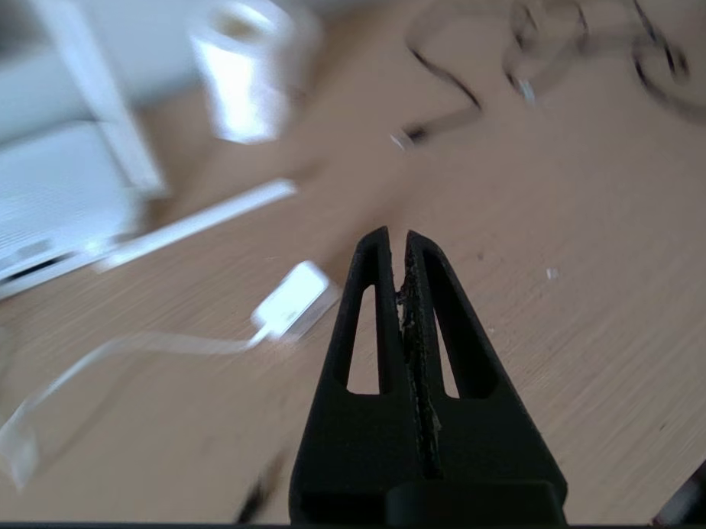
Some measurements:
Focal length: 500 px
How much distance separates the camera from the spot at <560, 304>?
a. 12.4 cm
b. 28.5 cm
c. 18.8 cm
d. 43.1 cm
d
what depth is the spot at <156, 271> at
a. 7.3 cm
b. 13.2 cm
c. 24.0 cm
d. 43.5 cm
d
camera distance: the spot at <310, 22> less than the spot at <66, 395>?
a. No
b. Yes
a
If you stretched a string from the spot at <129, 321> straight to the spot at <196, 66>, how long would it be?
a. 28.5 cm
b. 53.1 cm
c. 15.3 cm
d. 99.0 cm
a
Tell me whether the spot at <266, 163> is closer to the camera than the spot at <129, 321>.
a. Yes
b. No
b
